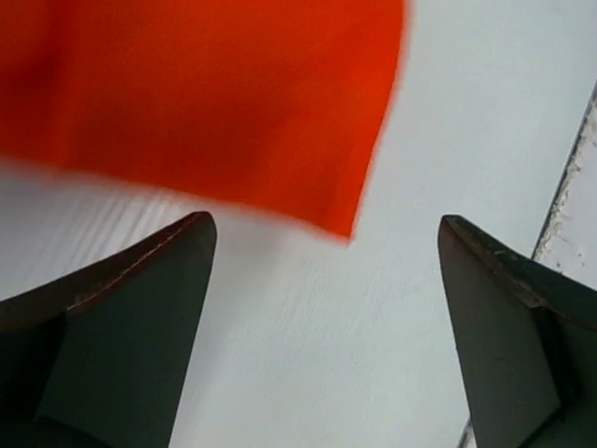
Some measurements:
**Question:** Would a 1.3 inches advance of the TCP along its approach vector fall short of the orange cloth at (167, 20)? (Y/N)
**Answer:** Y.

**Question:** how much left or right till im lined up with the orange cloth at (167, 20)
[inches]
**Answer:** The lateral move that lines the hand up with the orange cloth at (167, 20) is 2.2 inches left.

